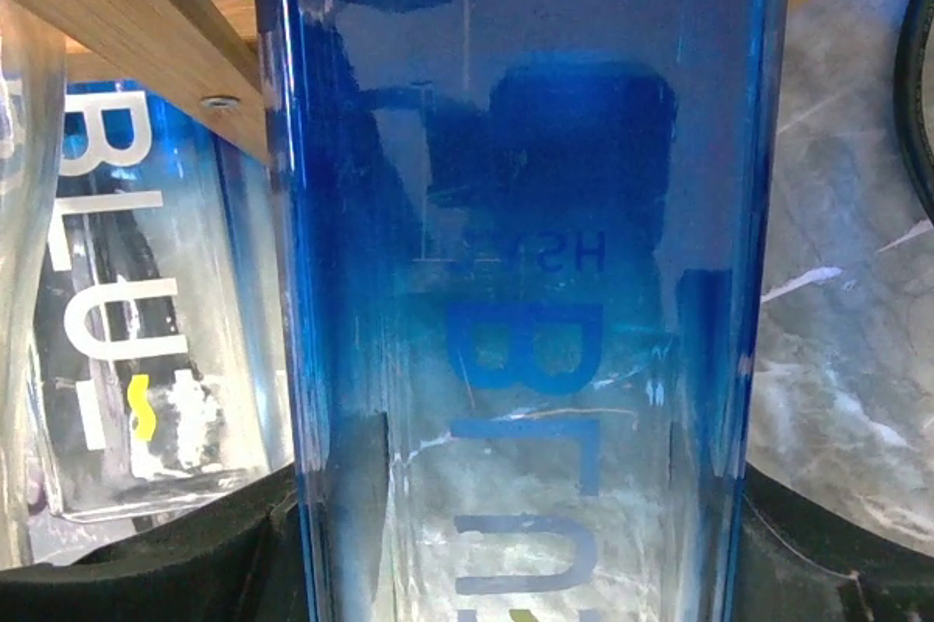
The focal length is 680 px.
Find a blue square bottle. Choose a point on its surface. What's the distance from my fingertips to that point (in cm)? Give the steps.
Where the fingertips would meet: pixel (533, 433), depth ≈ 14.9 cm
Blue square bottle: pixel (521, 122), depth ≈ 7.5 cm
Ahead = object depth - fingertip depth = 7.5 - 14.9 = -7.4 cm
Right of the fingertips ≈ 0.1 cm
Down from the fingertips ≈ -4.4 cm
Total distance = √(ahead² + right² + down²) = √((-7.4)² + 0.1² + (-4.4)²) = 8.6 cm
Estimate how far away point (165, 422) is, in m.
0.187
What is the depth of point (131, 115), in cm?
16.6
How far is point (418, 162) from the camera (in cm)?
7.7
